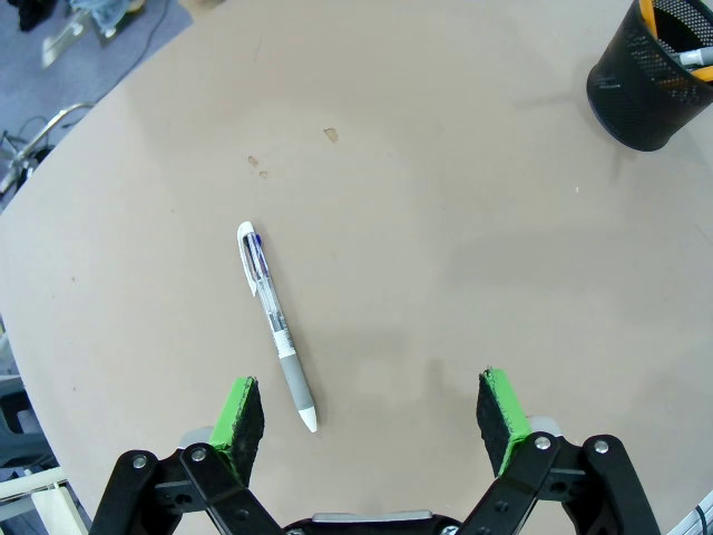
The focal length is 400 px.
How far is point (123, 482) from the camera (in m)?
0.08
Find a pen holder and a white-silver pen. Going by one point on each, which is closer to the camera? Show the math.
Pen holder: pixel (648, 77), depth ≈ 16.4 cm
White-silver pen: pixel (276, 324), depth ≈ 24.6 cm
Compare the depths: 16.4 < 24.6
Closer: pen holder
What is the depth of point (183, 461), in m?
0.09
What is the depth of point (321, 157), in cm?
26.2
